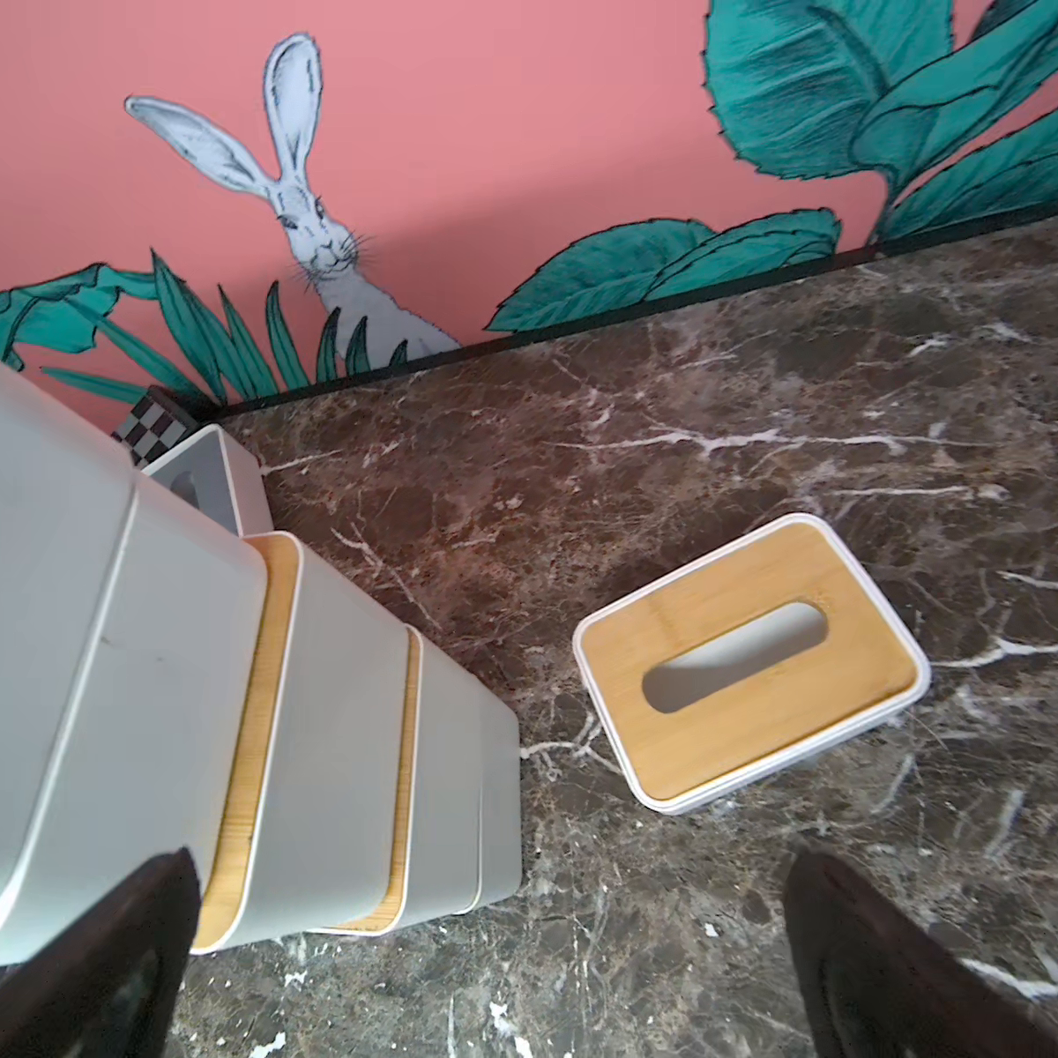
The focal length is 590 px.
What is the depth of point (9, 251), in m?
0.573
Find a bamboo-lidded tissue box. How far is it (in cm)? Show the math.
Position in the image: (754, 659)
Endpoints: (606, 730), (882, 595)
Size in pixels = sqrt((882 - 606)**2 + (730 - 595)**2) = 307 px
Actual size ~ 18.1 cm
Depth = focal length * actual size / size in pixels = 590 * 18.1 / 307 = 34.8 cm
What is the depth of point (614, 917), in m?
0.386
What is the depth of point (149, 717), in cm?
16.4
